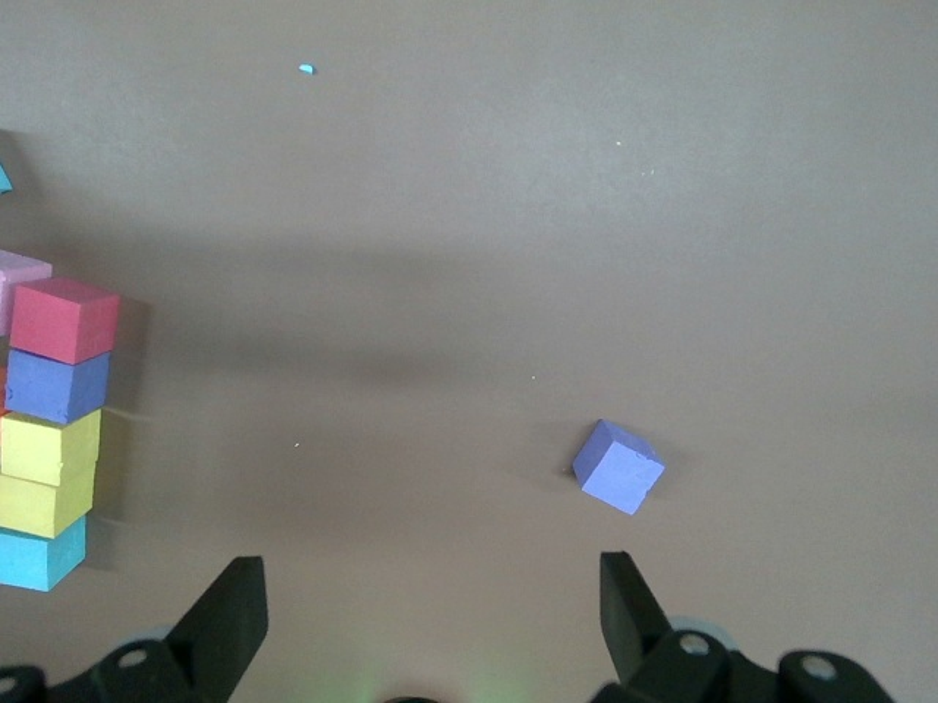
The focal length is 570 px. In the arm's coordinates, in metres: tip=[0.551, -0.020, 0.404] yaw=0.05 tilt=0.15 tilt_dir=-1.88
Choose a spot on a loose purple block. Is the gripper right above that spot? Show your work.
Loose purple block: at (617, 467)
Going straight down, the gripper lands at: (478, 310)
Error right in the image ~ 0.132 m
Error up in the image ~ -0.142 m
Image right, in the arm's axes = (cos(yaw), sin(yaw)) = (cos(0.05), sin(0.05)) = (0.999, 0.050)
Image up, in the arm's axes = (-sin(yaw), cos(yaw)) = (-0.050, 0.999)
Move = error right * image right + error up * image up = 0.132 * (0.999, 0.050) + (-0.142) * (-0.050, 0.999) = (0.139, -0.135) m
Target = tip + move = (0.551, -0.020) + (0.139, -0.135) = (0.690, -0.155) m
Distance to move = sqrt(0.139**2 + (-0.135)**2) = 0.194 m
Lined up (within 0.02 m)? 0.194 >= 0.02, so no
